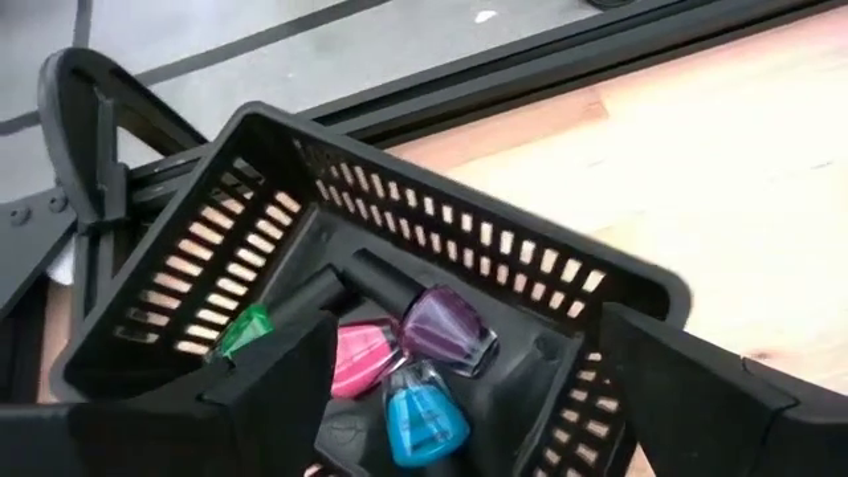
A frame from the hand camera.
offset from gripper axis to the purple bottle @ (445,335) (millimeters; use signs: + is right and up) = [-4, -23]
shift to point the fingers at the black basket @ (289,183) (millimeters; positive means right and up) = [-67, 18]
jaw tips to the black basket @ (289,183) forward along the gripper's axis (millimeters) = 78
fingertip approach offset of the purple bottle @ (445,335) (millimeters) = 28
